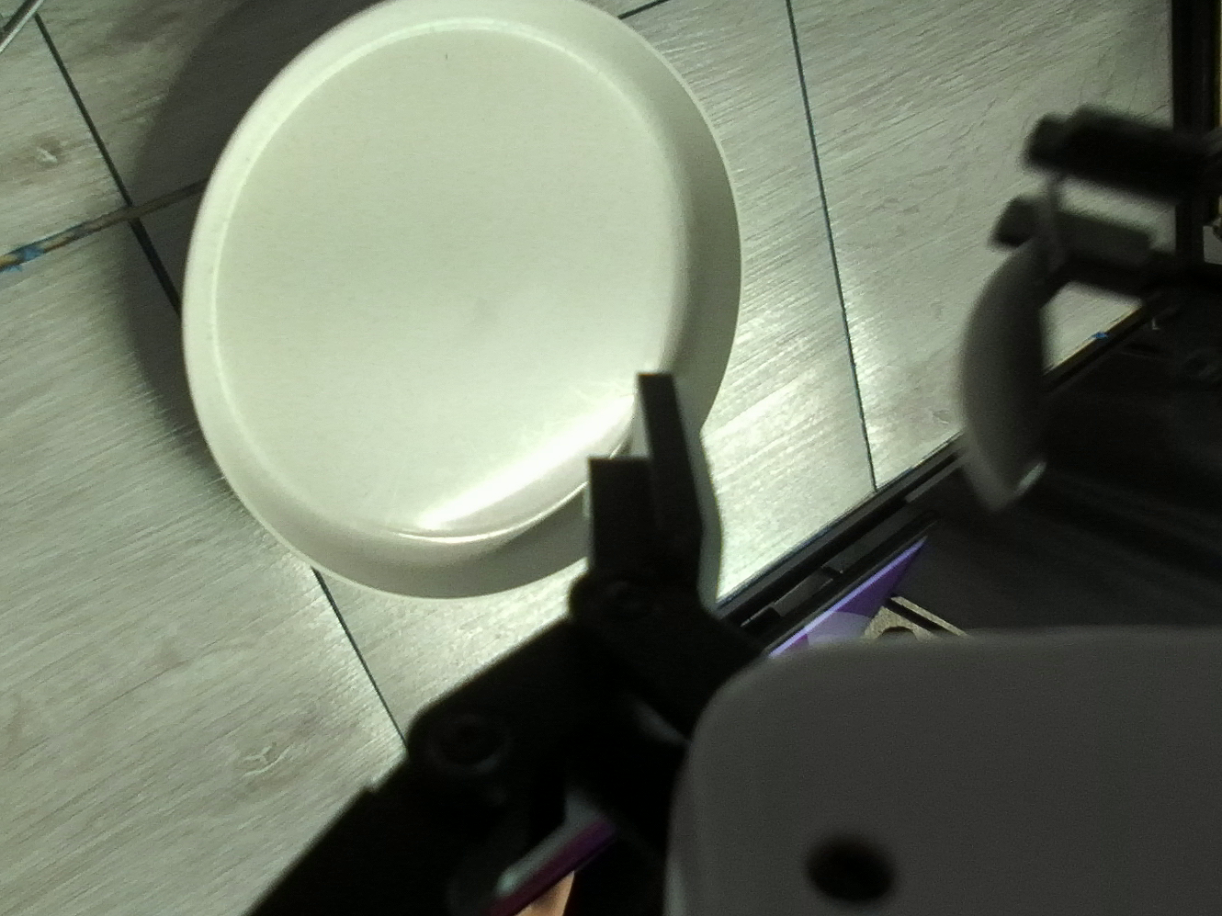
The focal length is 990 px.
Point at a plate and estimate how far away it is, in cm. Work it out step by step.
Pixel: (466, 249)
Edge pixels: (255, 516), (657, 55)
Span in pixels = √((657 - 255)² + (516 - 55)²) = 612 px
Physical span ≈ 25.1 cm
Depth = focal length · physical span / span in pixels = 990 · 25.1 / 612 = 40.6 cm
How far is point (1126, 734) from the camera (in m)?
0.073
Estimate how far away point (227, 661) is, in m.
0.407
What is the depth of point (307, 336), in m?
0.386
